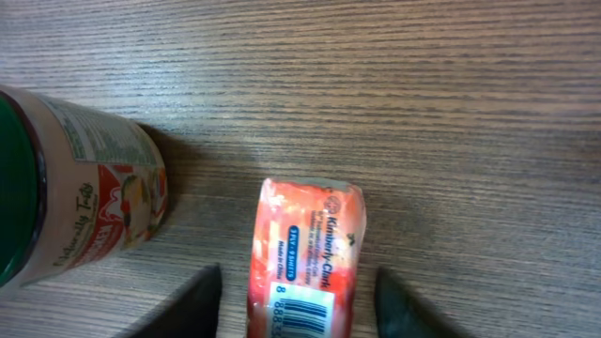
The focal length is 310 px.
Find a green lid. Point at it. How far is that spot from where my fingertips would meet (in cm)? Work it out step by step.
Where the fingertips would meet: at (296, 280), depth ~ 9.5 cm
Green lid: at (17, 156), depth ~ 7.8 cm
Ahead = object depth - fingertip depth = 7.8 - 9.5 = -1.7 cm
Right of the fingertips ~ -7.2 cm
Down from the fingertips ~ -3.8 cm
Straight-line distance = sqrt(ahead**2 + right**2 + down**2) = sqrt((-1.7)**2 + (-7.2)**2 + (-3.8)**2) = 8.3 cm
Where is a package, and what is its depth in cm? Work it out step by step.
Position in the image: (310, 226)
Edges: (251, 254), (356, 265)
Size in pixels = sqrt((356 - 251)**2 + (265 - 254)**2) = 106 px
Physical size ~ 2.7 cm
Depth = focal length * physical size / size in pixels = 310 * 2.7 / 106 = 7.9 cm
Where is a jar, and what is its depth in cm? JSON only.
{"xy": [84, 177], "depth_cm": 9.5}
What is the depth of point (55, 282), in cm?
15.4
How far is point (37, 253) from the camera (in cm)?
8.5
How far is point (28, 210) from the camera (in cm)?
7.9
